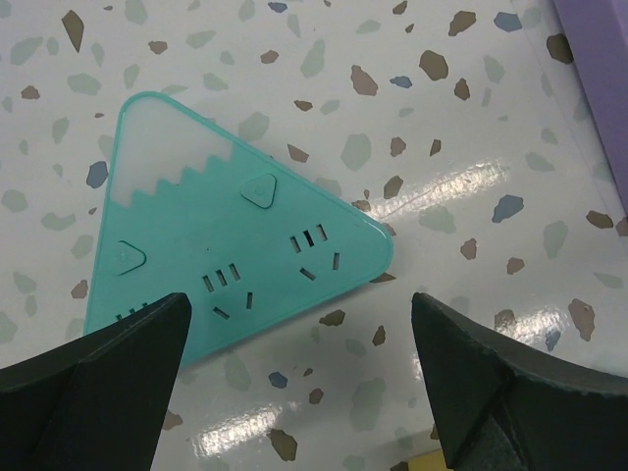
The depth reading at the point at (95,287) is 16.5 cm.
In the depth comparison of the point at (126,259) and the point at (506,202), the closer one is the point at (126,259).
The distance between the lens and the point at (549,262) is 19.5 cm.
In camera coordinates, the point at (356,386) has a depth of 19.1 cm.
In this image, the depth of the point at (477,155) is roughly 20.4 cm.
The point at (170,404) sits 19.4 cm from the camera.
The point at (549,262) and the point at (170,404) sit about 20.7 cm from each other.
